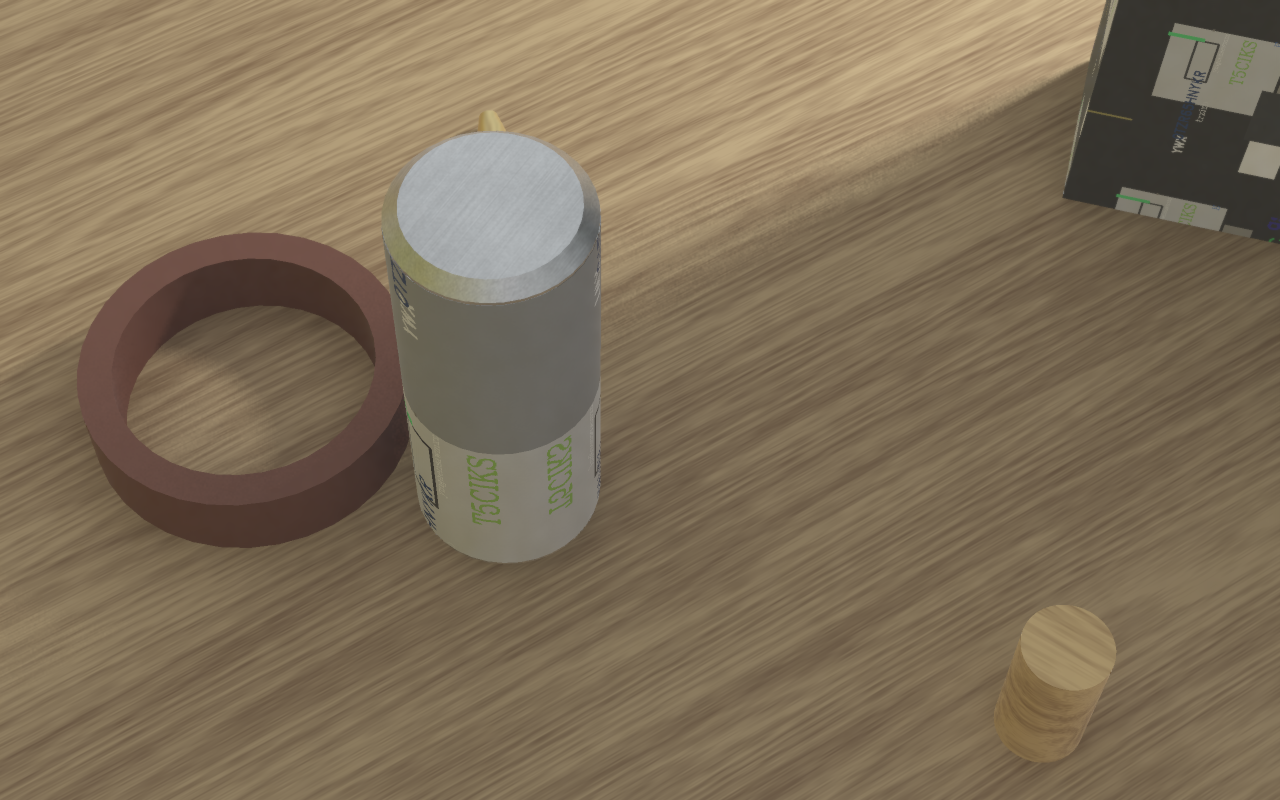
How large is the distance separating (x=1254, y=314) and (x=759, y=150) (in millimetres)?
165

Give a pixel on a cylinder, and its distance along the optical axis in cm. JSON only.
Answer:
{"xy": [1054, 683], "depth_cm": 54.7}

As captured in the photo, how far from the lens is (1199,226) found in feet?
2.247

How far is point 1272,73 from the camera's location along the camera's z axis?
62.3cm

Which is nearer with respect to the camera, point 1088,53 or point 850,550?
point 850,550

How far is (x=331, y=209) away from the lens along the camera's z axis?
68.4 centimetres

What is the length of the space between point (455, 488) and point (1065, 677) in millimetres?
169

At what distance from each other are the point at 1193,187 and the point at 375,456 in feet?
0.880

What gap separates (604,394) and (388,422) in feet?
0.233

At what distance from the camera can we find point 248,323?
2.162ft

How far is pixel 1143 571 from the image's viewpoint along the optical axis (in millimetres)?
616

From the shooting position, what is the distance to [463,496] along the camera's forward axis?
0.582 meters

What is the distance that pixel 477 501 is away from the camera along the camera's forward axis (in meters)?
0.582

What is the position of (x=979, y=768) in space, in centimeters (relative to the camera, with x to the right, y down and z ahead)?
(9.2, 10.0, 58.2)

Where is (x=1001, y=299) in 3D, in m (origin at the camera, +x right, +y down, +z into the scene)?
(0.113, -0.031, 0.669)

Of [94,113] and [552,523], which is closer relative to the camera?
[552,523]

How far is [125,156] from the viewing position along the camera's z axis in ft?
2.279

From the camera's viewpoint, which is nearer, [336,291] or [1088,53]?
[336,291]
